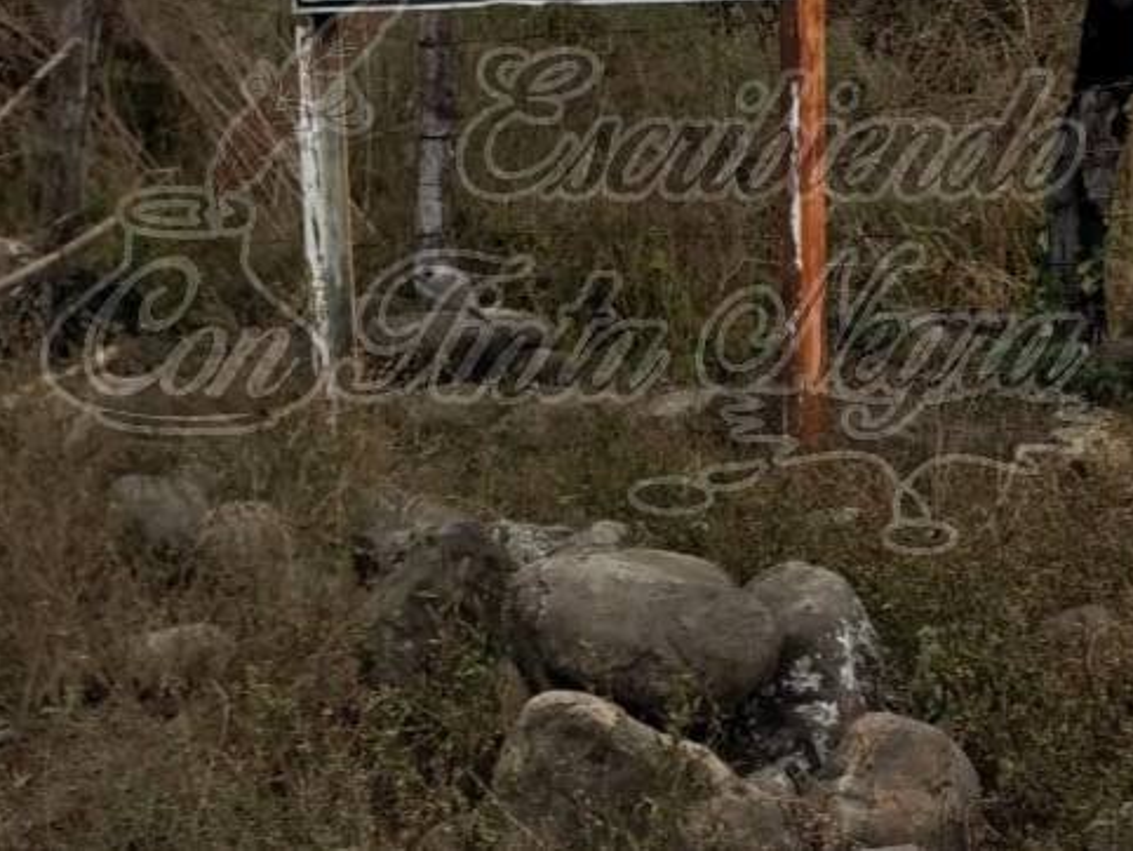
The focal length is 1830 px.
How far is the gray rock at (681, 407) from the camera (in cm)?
566.0
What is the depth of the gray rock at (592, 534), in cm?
463.7
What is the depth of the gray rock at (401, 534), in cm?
475.8
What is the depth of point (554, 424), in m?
5.64
